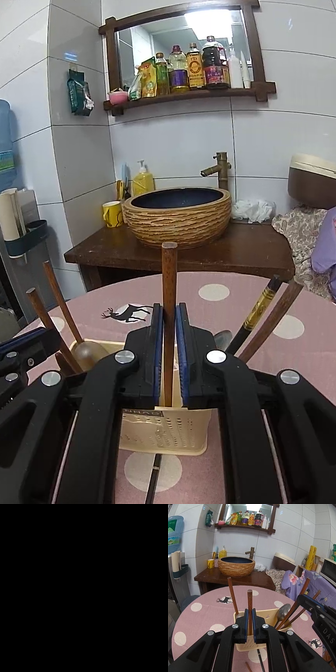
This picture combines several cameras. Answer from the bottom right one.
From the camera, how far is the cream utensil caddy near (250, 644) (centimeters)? The camera is 18.1 cm from the cream utensil caddy near (250, 644).
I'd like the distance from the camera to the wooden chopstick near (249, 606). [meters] 0.114 m, roughly.
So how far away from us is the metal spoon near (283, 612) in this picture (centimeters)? Roughly 20.3 cm from the viewpoint.
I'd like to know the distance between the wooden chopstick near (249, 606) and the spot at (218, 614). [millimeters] Roughly 294 mm.
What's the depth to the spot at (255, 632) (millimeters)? Somewhere near 68 mm.
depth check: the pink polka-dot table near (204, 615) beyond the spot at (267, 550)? no
